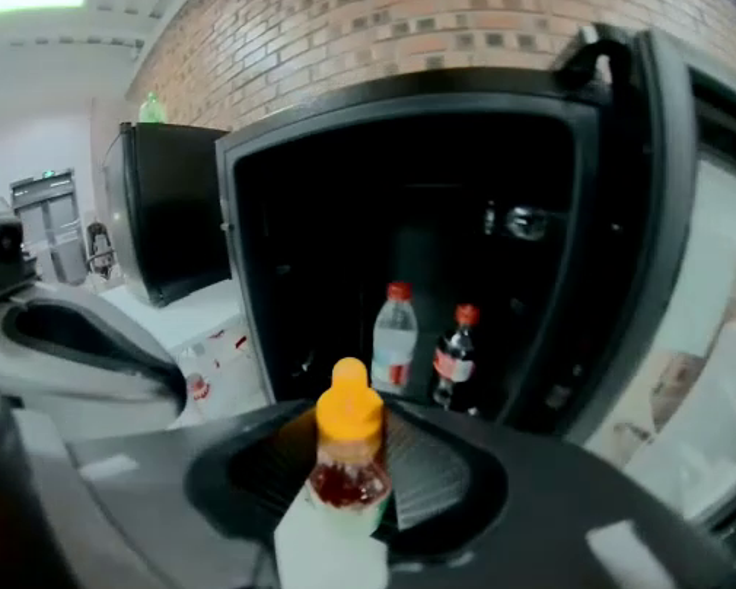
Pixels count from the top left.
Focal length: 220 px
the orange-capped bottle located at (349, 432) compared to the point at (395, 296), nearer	The orange-capped bottle located at (349, 432).
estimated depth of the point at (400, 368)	31.3 cm.
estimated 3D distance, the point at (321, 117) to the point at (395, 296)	22.0 cm.
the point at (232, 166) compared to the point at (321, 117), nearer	The point at (321, 117).
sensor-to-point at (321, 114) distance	15.1 cm.
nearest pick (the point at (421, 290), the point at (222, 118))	The point at (421, 290).
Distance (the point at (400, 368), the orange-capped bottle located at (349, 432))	23.3 cm.
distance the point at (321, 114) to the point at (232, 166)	13.2 cm.
